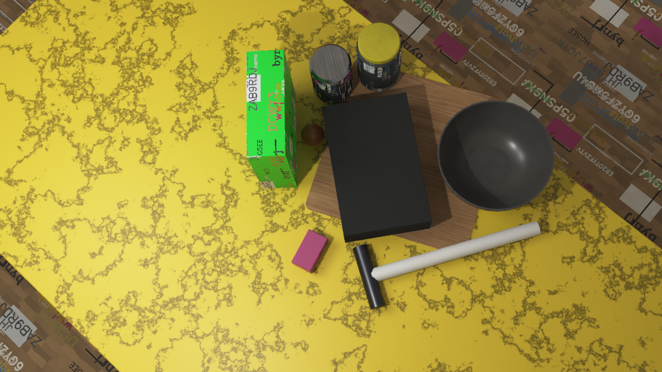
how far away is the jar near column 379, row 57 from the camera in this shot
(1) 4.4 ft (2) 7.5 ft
1
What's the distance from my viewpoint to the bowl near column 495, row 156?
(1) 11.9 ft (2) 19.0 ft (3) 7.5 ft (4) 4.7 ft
4
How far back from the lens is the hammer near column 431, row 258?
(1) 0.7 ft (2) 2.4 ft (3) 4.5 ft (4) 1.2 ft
3
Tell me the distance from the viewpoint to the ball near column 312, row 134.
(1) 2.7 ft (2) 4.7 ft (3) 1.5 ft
2
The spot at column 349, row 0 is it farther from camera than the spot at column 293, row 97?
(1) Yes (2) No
1
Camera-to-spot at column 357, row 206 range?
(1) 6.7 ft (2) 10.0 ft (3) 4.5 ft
3
